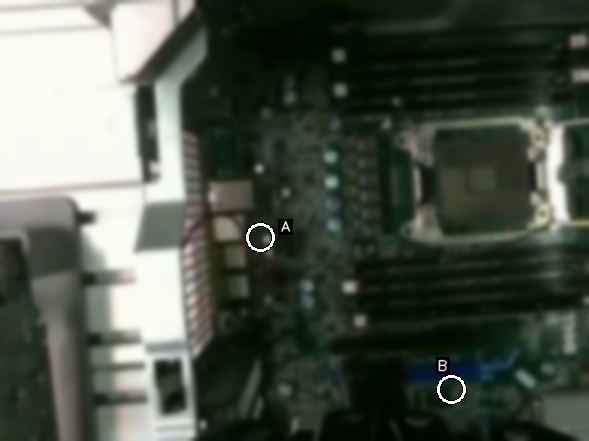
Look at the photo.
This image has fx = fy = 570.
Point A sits fourteen inches from the camera.
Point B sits fourteen inches from the camera.
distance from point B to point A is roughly six inches
